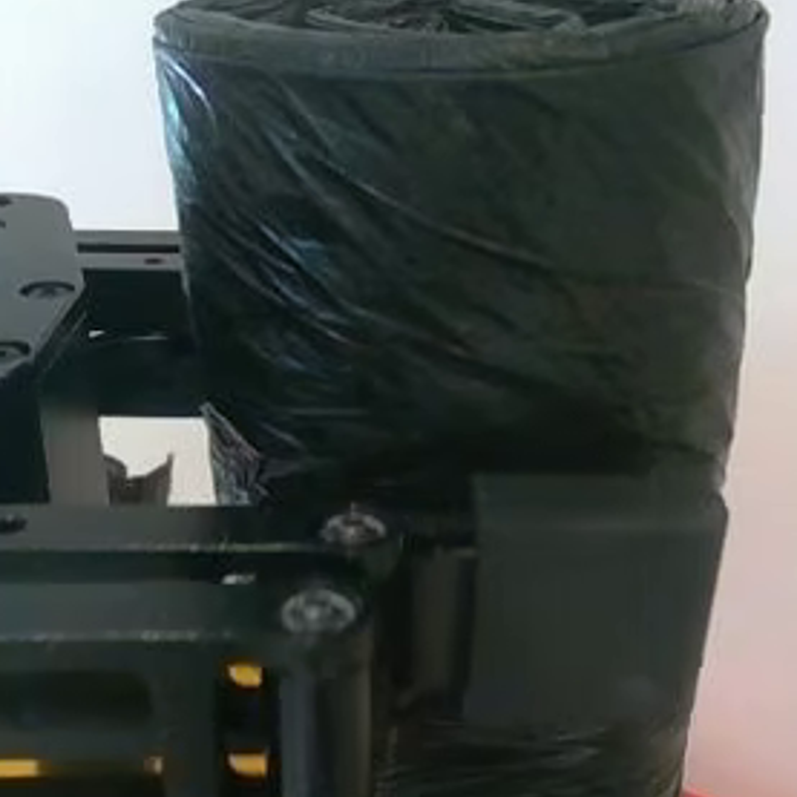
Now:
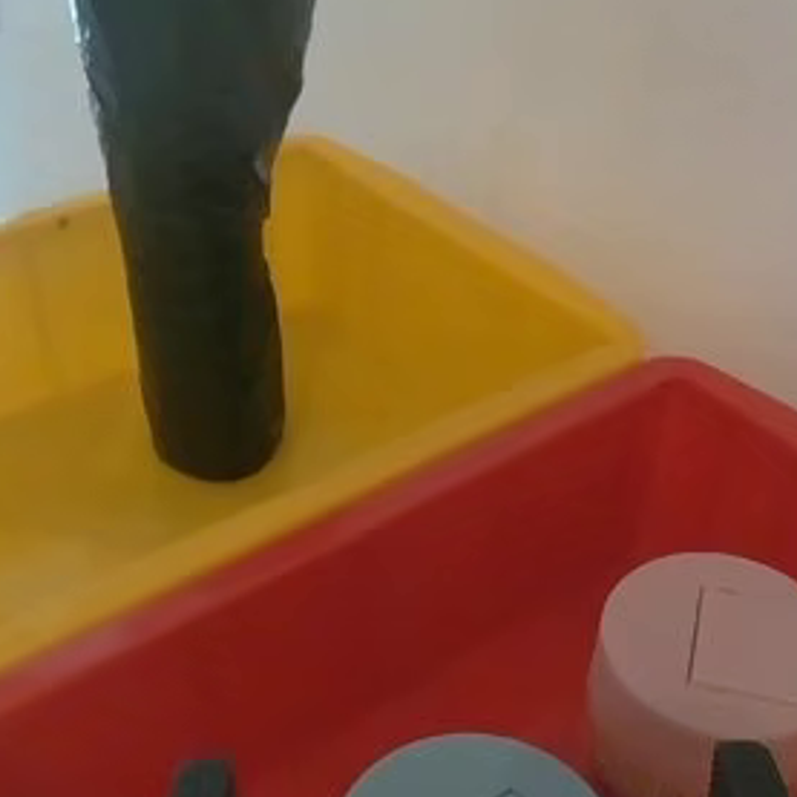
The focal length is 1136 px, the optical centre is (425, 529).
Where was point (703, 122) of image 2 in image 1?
hidden
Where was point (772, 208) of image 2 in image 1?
hidden
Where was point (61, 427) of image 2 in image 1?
out of view
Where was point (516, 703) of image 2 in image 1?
out of view
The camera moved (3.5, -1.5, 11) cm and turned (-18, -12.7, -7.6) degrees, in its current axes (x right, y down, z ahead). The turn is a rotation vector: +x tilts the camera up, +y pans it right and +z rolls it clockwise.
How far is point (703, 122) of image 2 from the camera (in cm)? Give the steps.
Match in image 1: hidden, so can't triangulate
Depth: about 39.0 cm
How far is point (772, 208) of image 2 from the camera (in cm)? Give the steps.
Match in image 1: hidden, so can't triangulate
Depth: about 37.9 cm
